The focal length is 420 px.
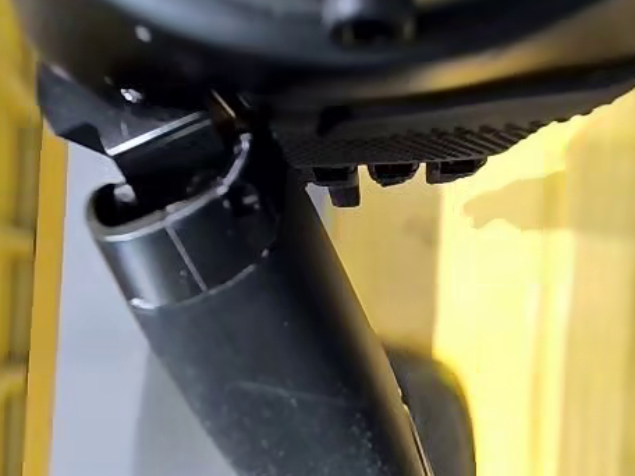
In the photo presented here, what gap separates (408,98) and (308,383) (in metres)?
0.044

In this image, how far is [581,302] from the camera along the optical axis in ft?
0.586

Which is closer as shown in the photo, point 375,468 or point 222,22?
point 222,22

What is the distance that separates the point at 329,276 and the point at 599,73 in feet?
0.151

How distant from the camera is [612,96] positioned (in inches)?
2.26

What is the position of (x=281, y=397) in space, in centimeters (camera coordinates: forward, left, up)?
(6.3, 0.5, -2.4)

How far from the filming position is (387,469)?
7.1cm

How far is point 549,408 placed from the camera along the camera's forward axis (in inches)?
7.17

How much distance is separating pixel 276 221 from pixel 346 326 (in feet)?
0.068

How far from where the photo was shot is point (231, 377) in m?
0.061

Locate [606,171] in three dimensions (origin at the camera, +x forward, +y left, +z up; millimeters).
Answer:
(178, -125, 29)

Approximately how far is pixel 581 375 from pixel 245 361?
174mm

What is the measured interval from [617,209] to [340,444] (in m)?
0.167

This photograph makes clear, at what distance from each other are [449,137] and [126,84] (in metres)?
0.047

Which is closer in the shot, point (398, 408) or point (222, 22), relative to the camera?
point (222, 22)

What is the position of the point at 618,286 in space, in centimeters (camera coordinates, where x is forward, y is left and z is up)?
(16.5, -12.5, -2.0)

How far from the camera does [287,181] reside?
62mm

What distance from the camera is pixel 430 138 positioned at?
6.8cm

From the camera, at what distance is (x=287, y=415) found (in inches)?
2.51

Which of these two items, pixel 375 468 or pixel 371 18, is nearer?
pixel 371 18

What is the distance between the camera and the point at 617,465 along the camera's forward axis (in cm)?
15.4
